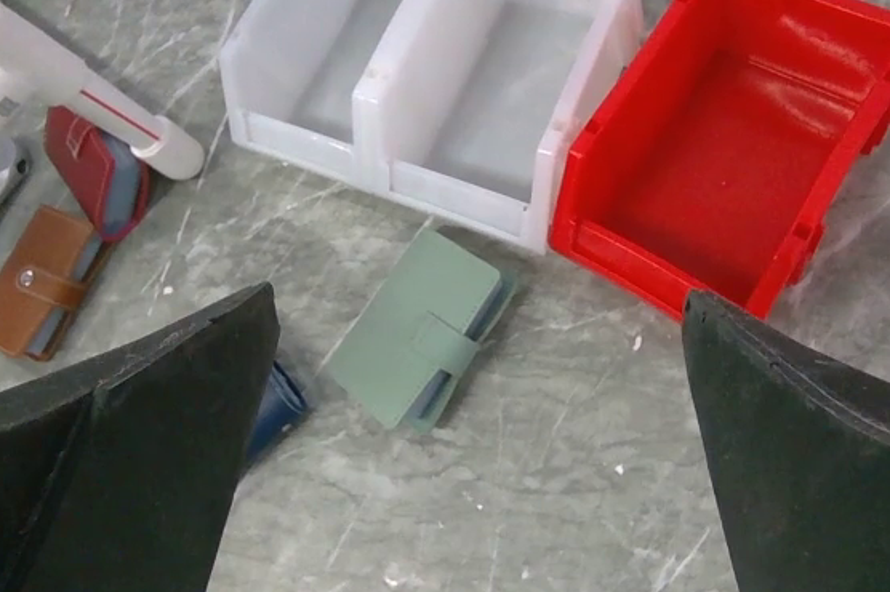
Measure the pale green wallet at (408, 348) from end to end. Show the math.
True span ~ 10.5 cm
Edges: (370, 413), (466, 251)
Apparent span = sqrt((466 - 370)**2 + (413 - 251)**2) = 188 px
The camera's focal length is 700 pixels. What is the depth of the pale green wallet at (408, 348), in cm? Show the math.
Distance = focal length * true span / apparent span = 700 * 10.5 / 188 = 39.1 cm
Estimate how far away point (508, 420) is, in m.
0.393
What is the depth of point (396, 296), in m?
0.411
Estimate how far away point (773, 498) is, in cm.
9.8
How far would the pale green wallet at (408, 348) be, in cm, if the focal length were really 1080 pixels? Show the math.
Distance = focal length * true span / apparent span = 1080 * 10.5 / 188 = 60.3 cm
